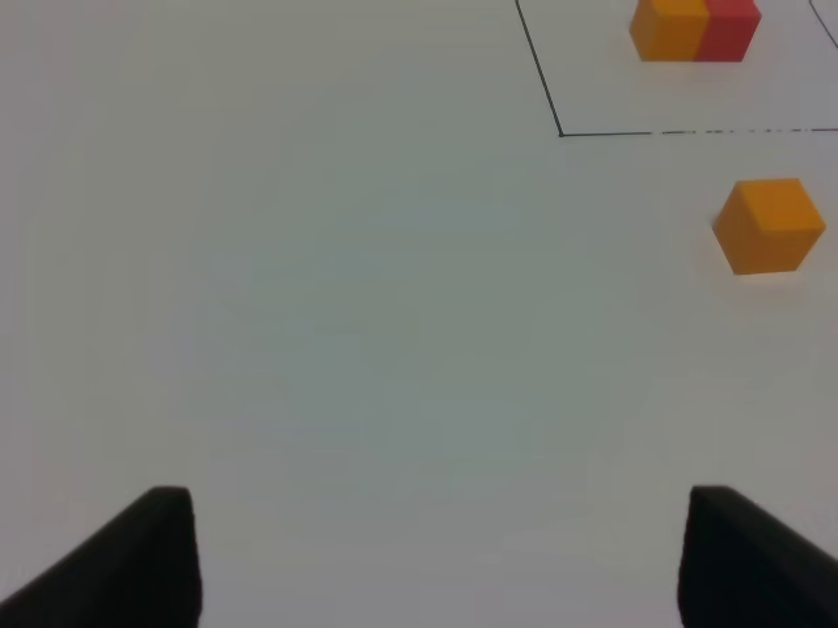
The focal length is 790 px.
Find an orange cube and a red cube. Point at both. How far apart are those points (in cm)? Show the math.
Orange cube: at (769, 223), depth ≈ 37.0 cm
Red cube: at (737, 25), depth ≈ 48.6 cm
Difference across the image ≈ 13.6 cm
Depth difference = 48.6 - 37.0 = 11.6 cm
Total distance = √(difference across the image² + depth difference²) = √(13.6² + 11.6²) = 17.9 cm
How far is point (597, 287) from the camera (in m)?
0.377
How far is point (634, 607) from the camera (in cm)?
27.6
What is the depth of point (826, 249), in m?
0.400
